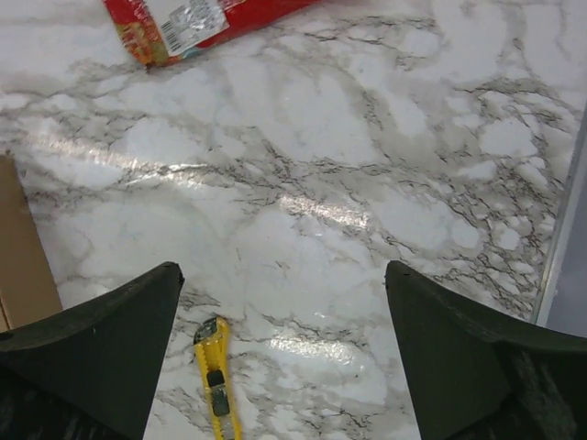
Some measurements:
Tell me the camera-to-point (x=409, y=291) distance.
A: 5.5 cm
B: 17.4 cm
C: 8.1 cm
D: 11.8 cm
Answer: D
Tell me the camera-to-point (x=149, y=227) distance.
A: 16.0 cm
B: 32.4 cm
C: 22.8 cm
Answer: B
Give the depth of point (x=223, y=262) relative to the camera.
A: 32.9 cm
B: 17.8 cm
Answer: A
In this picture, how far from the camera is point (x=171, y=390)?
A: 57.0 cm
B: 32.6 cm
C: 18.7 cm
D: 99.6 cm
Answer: B
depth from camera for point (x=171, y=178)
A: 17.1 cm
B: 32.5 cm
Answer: B
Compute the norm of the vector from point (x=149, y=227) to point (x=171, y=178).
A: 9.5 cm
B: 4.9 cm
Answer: B
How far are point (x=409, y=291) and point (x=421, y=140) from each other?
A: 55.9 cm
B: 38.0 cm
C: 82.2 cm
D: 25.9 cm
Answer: D
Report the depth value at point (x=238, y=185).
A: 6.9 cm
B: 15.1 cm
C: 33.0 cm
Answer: C
